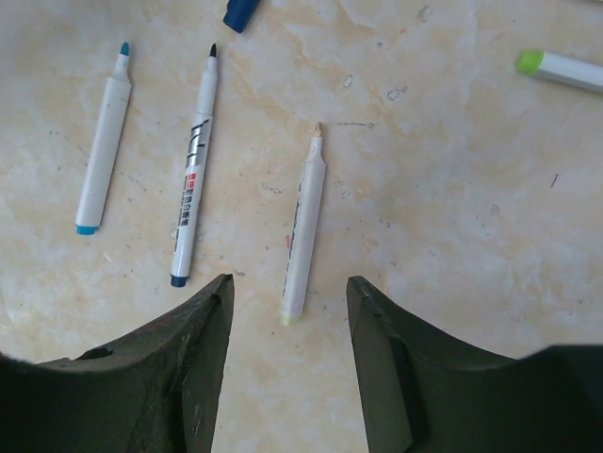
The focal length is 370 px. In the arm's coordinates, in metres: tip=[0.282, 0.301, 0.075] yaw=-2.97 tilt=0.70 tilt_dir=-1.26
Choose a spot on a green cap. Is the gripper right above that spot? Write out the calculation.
Green cap: pixel (530, 60)
Spot straight below the gripper: (305, 248)
Gap right in the image: about 0.105 m
Gap up in the image: about 0.094 m
Image right, in the arm's axes = (cos(yaw), sin(yaw)) = (cos(-2.97), sin(-2.97)) = (-0.985, -0.171)
Image up, in the arm's axes = (-sin(yaw), cos(yaw)) = (0.171, -0.985)
Move = gap right * image right + gap up * image up = 0.105 * (-0.985, -0.171) + 0.094 * (0.171, -0.985) = (-0.087, -0.111) m
New position = tip + move = (0.282, 0.301) + (-0.087, -0.111) = (0.195, 0.190) m
Distance to move = sqrt((-0.087)^2 + (-0.111)^2) = 0.141 m
Lined up (within 0.02 m)? 0.141 >= 0.02, so no
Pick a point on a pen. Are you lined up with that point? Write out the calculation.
Pen: pixel (203, 112)
Spot straight below the gripper: (305, 248)
Gap right in the image: about -0.054 m
Gap up in the image: about 0.072 m
Image right, in the arm's axes = (cos(yaw), sin(yaw)) = (cos(-2.97), sin(-2.97)) = (-0.985, -0.171)
Image up, in the arm's axes = (-sin(yaw), cos(yaw)) = (0.171, -0.985)
Move = gap right * image right + gap up * image up = -0.054 * (-0.985, -0.171) + 0.072 * (0.171, -0.985) = (0.066, -0.062) m
New position = tip + move = (0.282, 0.301) + (0.066, -0.062) = (0.348, 0.239) m
Distance to move = sqrt(0.066^2 + (-0.062)^2) = 0.091 m
Lined up (within 0.02 m)? 0.091 >= 0.02, so no
